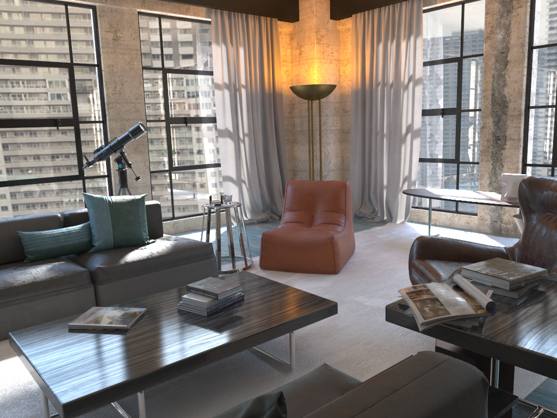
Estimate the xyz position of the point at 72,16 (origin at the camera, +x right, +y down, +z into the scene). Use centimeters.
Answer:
(-223, -208, 522)

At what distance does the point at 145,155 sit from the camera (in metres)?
5.85

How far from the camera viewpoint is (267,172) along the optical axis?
6854 mm

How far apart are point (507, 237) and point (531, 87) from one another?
1.66m

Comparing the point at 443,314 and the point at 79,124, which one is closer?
the point at 443,314

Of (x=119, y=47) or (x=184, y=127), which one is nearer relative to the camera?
(x=119, y=47)

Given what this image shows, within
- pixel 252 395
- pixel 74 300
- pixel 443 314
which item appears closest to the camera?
pixel 443 314

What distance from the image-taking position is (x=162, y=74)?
596 cm

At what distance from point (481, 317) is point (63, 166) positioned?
190 inches

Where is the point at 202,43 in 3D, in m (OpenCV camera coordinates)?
(-0.99, -2.15, 6.27)

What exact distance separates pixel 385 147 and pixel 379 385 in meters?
5.50

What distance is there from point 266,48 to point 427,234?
3356mm

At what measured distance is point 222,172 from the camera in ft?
21.2

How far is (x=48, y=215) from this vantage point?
12.5 ft

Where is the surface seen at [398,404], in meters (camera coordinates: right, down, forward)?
(0.27, 0.44, 1.08)

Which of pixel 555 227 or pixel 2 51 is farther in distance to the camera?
pixel 2 51

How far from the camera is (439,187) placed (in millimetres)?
6218

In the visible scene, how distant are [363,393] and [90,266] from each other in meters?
2.92

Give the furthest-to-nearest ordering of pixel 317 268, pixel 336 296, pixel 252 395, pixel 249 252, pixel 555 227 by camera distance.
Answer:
pixel 249 252
pixel 317 268
pixel 336 296
pixel 555 227
pixel 252 395

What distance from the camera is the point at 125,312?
2624 millimetres

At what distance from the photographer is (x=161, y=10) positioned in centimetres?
572

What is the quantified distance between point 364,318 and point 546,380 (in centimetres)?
114

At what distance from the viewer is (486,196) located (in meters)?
4.99
